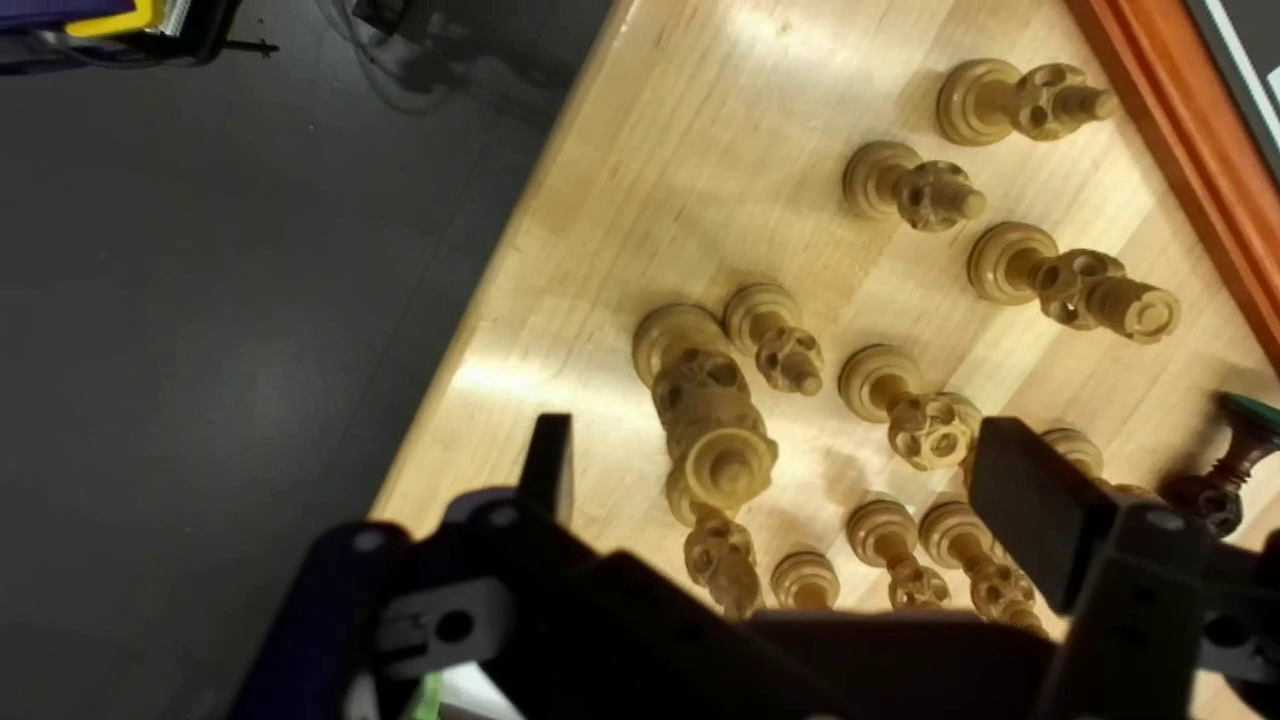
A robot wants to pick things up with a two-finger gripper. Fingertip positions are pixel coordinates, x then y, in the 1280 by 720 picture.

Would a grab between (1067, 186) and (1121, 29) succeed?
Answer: No

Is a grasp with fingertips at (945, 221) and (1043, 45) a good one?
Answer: No

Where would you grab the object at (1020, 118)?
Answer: [[1013, 28], [1051, 174]]

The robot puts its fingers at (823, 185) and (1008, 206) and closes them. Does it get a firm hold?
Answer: Yes

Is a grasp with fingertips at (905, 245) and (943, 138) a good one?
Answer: Yes

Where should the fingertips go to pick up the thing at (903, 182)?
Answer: [[828, 219], [1013, 163]]

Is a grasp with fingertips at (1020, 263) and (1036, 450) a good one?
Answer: No

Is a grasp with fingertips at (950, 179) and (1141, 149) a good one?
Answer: No

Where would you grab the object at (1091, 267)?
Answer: [[1057, 358], [1096, 213]]

